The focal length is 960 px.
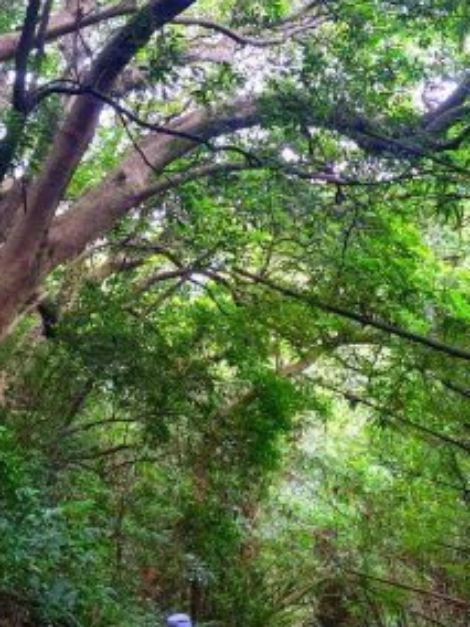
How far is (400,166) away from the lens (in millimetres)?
6546

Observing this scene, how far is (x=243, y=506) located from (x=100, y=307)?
5262 millimetres

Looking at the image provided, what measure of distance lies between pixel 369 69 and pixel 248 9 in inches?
66.2

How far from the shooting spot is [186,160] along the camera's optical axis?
9.75m

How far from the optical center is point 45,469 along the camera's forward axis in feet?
30.0

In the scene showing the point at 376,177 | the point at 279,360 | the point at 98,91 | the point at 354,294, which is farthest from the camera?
the point at 279,360

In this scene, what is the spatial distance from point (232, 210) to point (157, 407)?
2.03m

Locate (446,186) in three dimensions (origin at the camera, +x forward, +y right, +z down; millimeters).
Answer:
(6771, 1489, -895)

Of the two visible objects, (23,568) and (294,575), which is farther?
(294,575)

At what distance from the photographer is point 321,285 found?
27.6 ft

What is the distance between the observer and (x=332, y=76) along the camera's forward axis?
20.6 ft

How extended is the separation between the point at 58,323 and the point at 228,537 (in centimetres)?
452

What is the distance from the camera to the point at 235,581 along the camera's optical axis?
44.0ft

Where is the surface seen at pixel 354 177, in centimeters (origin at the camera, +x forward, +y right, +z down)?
(669, 83, -95)

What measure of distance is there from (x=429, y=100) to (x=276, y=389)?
11.1 feet

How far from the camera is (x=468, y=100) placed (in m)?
7.50

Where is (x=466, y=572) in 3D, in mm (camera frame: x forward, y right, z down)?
(8894, 2128, 2383)

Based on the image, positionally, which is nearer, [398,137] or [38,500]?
[398,137]

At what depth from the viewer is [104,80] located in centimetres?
628

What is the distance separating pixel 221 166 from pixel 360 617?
350 inches

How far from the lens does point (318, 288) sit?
842 cm

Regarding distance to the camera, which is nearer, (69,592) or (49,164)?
(49,164)

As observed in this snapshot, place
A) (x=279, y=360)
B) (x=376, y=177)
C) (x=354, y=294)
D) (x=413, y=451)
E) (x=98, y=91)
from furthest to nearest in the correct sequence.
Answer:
(x=279, y=360), (x=413, y=451), (x=354, y=294), (x=376, y=177), (x=98, y=91)
